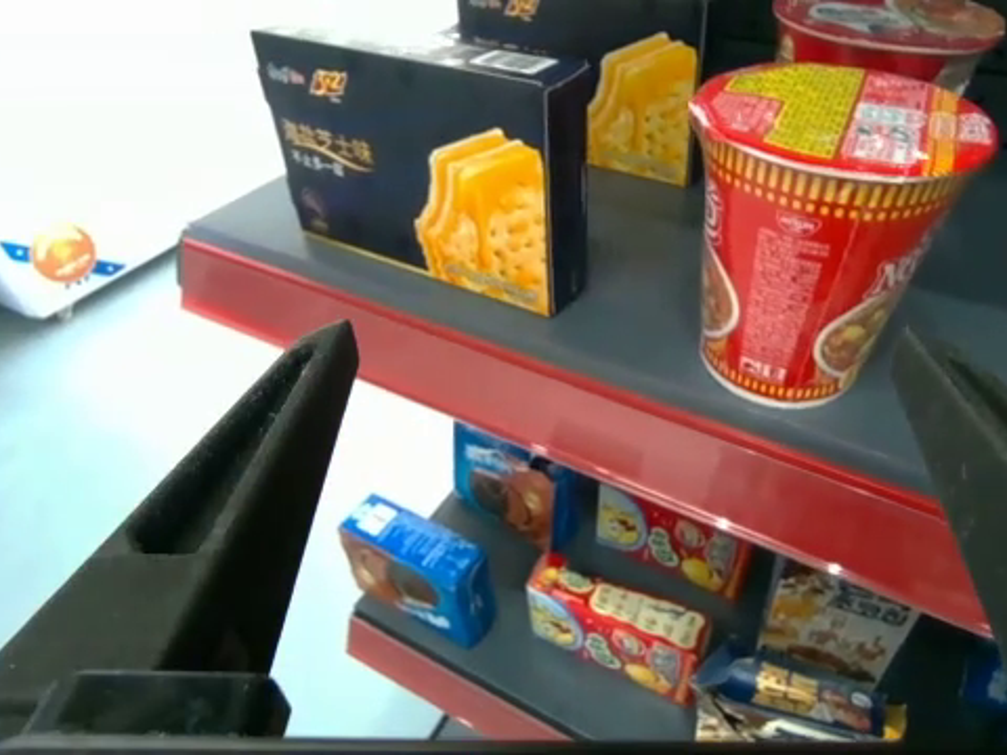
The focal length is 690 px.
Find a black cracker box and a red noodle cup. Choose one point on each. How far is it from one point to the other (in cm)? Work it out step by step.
Black cracker box: at (435, 158), depth ≈ 30.3 cm
Red noodle cup: at (833, 221), depth ≈ 20.5 cm
Gap across the image ≈ 14.9 cm
Depth gap = 30.3 − 20.5 = 9.8 cm
Total distance = √(gap across the image² + depth gap²) = √(14.9² + 9.8²) = 17.8 cm
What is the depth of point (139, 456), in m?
1.591
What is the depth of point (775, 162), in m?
0.203
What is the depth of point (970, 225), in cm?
37.6
